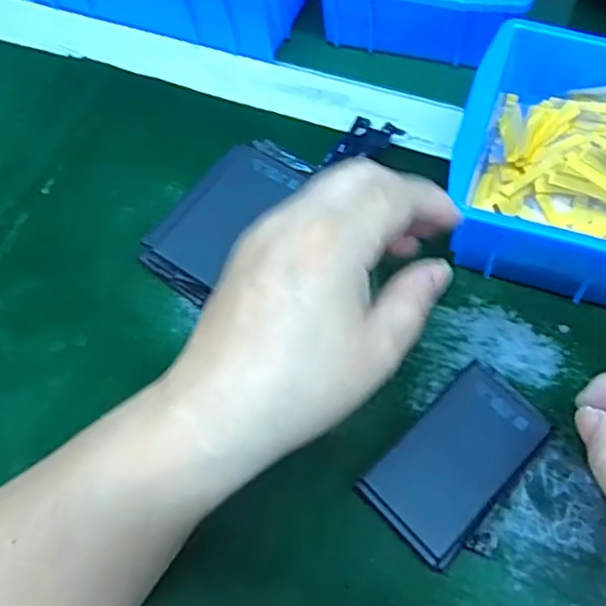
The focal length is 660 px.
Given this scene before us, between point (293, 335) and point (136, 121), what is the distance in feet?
0.844

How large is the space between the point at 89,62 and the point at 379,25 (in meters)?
0.191

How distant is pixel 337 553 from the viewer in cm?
29.7

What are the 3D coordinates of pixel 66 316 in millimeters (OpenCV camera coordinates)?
(-120, 5, 357)

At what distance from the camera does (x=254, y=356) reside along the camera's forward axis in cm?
22.0

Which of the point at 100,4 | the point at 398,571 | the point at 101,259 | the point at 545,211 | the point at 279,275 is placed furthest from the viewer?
the point at 100,4

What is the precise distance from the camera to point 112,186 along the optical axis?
0.395 metres

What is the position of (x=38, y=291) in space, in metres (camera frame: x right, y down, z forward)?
(-0.138, -0.008, 0.367)

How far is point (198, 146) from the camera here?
402 mm

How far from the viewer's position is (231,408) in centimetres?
22.0

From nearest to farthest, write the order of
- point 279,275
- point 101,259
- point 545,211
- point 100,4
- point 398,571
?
point 279,275 → point 398,571 → point 545,211 → point 101,259 → point 100,4

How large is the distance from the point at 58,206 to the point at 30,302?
0.062 meters

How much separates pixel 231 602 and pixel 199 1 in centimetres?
33.3

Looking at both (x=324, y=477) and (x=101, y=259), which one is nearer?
(x=324, y=477)

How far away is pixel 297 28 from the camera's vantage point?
441mm

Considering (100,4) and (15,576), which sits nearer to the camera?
(15,576)

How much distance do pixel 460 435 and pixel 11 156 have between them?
1.004 feet

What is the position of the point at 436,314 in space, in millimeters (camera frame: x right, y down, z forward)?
(70, 5, 340)

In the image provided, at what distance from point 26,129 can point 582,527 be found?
38.0 cm

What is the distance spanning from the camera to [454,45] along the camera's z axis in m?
0.400

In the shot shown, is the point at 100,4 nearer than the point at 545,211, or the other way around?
the point at 545,211

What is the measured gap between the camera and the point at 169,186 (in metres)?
0.391

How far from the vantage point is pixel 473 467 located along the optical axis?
291 mm
